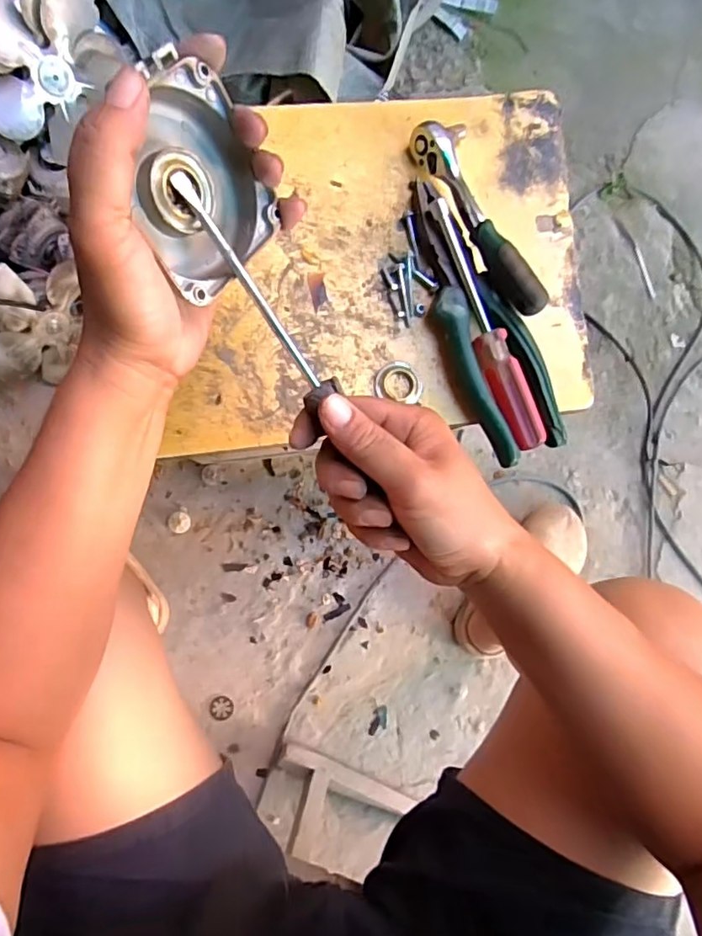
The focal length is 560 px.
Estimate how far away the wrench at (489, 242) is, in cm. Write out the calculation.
Edge pixels: (418, 124), (533, 316)
Actual size across the line of sight ~ 15.2 cm
Apparent size = sqrt((533 - 418)**2 + (316 - 124)**2) = 224 px
Depth = focal length * actual size / apparent size = 560 * 15.2 / 224 = 38.0 cm
